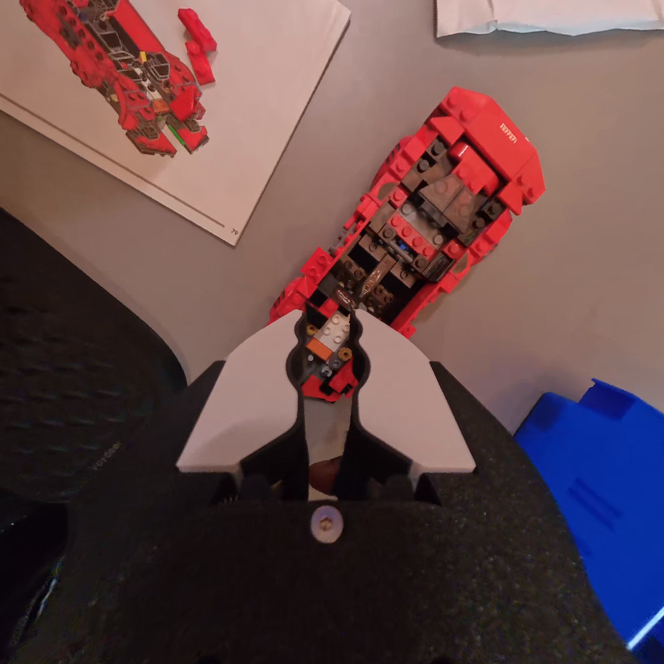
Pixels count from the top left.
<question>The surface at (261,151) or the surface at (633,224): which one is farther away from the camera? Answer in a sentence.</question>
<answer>The surface at (633,224) sits farther back.</answer>
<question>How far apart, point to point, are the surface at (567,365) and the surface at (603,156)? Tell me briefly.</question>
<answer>Around 12.9 cm, point to point.</answer>
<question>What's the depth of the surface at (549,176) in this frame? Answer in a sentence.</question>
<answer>Its depth is about 16.3 cm.</answer>
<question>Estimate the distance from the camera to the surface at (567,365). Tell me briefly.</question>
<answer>Roughly 19.2 cm from the viewpoint.</answer>
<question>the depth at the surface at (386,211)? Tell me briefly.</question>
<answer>14.3 cm.</answer>
